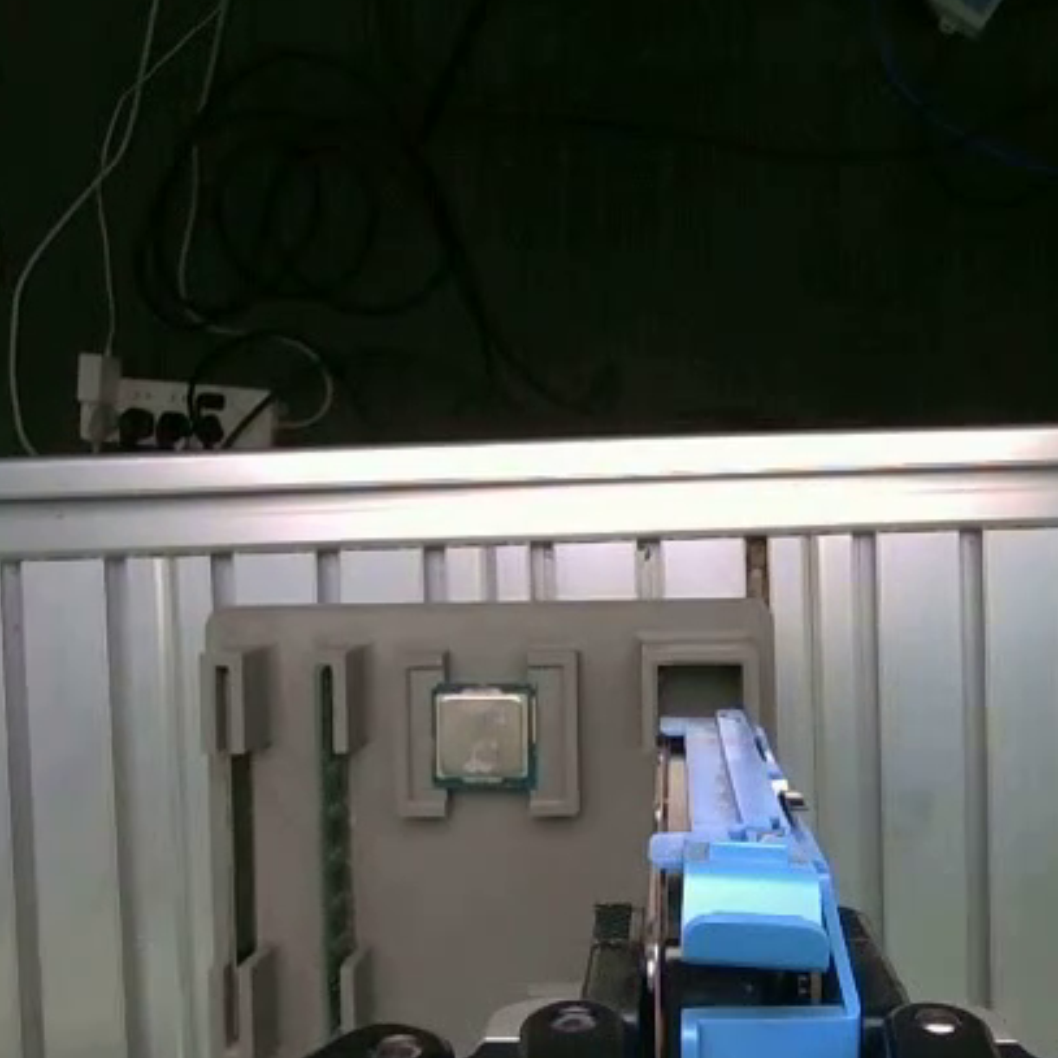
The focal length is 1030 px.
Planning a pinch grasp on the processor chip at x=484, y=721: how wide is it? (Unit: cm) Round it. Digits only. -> 4
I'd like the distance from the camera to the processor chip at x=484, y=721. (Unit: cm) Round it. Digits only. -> 36
